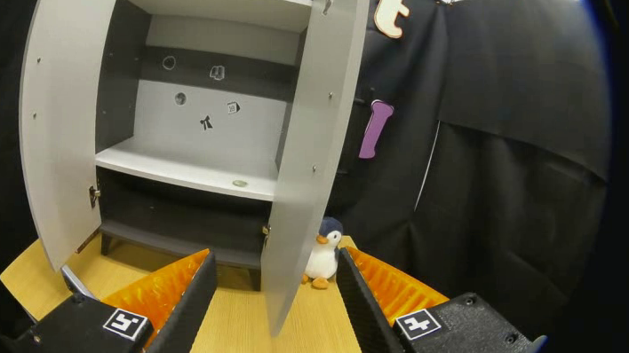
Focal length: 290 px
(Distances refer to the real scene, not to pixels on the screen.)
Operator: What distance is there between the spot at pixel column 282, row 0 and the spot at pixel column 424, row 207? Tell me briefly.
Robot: Close to 1.206 metres.
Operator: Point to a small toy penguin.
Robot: column 323, row 256
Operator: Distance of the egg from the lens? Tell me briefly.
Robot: This photo doesn't show any egg.
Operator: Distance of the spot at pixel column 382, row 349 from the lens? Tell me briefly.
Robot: It's about 0.082 metres away.
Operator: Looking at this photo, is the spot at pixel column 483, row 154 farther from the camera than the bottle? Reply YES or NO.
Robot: There isn't a bottle in this view.
